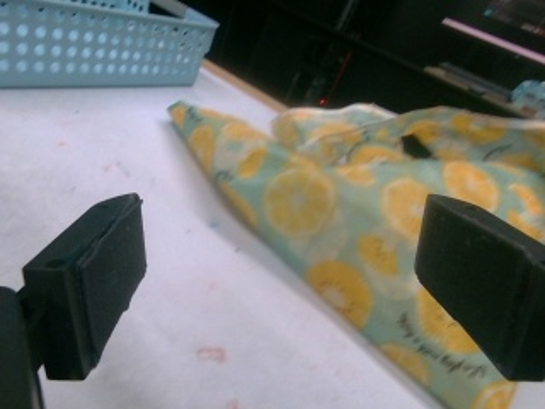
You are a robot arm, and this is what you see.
[request] What is the depth value of the cloth at pixel column 343, row 186? Use inches. Don't use digits.
[reply] Nine inches.
[request] how far away is the basket at pixel column 62, row 43 from the cloth at pixel column 343, row 186
Use inches. Don't use digits.
[reply] Eleven inches.
[request] How much distance lies between point column 458, row 290 and point column 29, row 198, point to point? Use inches. Don't use digits.
[reply] Nine inches.
[request] Depth estimate for the basket at pixel column 62, row 43, please. Use inches. Don't use digits.
[reply] Thirteen inches.
